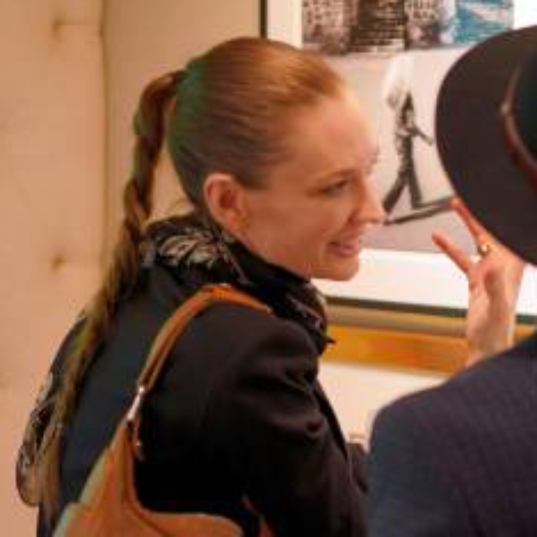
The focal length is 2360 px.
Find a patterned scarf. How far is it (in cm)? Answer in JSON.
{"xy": [195, 270], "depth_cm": 243.9}
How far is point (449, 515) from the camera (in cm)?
174.9
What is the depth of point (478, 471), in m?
1.76
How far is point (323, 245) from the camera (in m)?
2.54
